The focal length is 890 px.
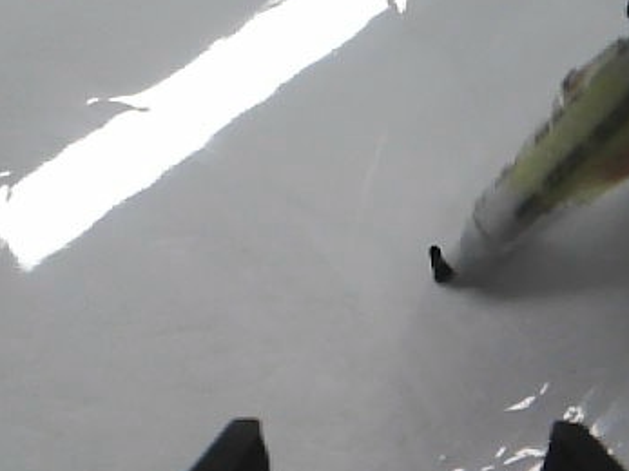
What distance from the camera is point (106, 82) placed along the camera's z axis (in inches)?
10.23

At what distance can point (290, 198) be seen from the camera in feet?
0.836

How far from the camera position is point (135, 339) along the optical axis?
238 millimetres

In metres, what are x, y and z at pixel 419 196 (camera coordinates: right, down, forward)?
(0.031, -0.011, 0.259)

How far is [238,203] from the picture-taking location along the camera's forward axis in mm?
253

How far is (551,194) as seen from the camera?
22.1 cm

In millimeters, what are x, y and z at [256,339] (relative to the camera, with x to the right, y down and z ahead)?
(-15, 28, 241)

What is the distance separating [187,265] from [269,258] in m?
0.022

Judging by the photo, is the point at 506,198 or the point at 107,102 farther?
the point at 107,102

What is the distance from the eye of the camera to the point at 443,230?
256mm

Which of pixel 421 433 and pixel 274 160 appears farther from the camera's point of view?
pixel 274 160

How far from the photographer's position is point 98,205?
24.9 centimetres

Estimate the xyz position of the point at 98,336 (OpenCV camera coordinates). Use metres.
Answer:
(-0.055, 0.026, 0.238)

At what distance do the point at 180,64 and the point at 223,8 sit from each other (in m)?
0.023

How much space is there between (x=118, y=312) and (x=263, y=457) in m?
0.138

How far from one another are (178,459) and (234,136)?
0.090m

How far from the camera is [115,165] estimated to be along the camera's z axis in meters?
0.252

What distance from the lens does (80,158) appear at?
25.2 cm

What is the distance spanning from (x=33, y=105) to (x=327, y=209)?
0.085 metres

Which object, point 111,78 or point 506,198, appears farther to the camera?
point 111,78

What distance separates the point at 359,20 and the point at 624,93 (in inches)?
3.98
